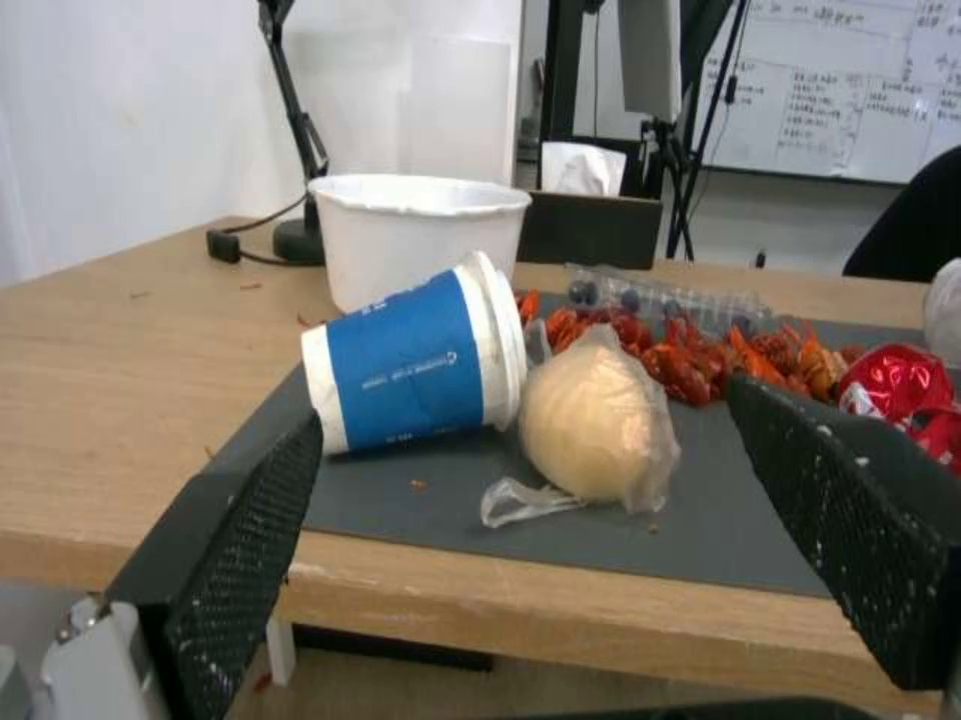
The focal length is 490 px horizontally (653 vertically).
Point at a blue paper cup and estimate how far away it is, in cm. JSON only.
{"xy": [425, 363], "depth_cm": 27.9}
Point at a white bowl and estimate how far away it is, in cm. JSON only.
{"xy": [395, 231], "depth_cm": 41.5}
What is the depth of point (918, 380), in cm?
32.0
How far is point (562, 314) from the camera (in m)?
0.491
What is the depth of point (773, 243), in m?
2.656
